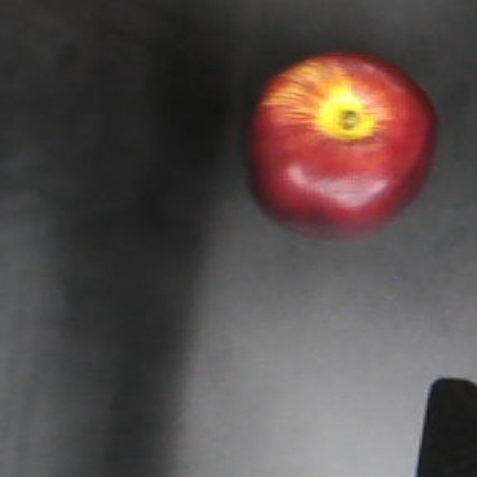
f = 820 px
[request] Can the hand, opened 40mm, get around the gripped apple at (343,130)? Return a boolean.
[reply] False
